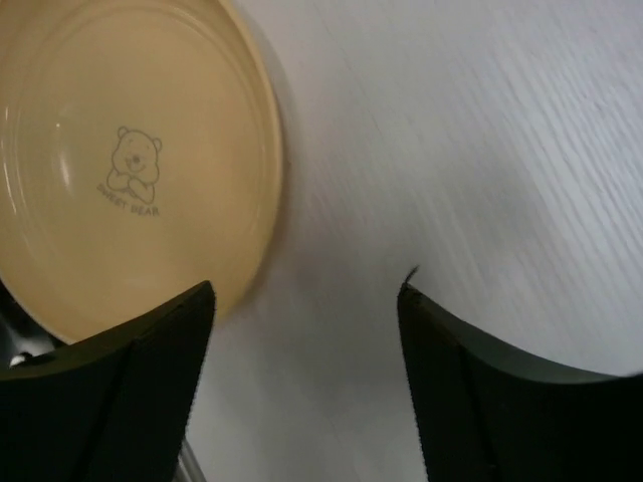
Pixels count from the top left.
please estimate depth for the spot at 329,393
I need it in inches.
7.6
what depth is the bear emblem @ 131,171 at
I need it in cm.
21.0
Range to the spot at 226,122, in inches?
7.4
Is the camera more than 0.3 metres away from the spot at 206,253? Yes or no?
no
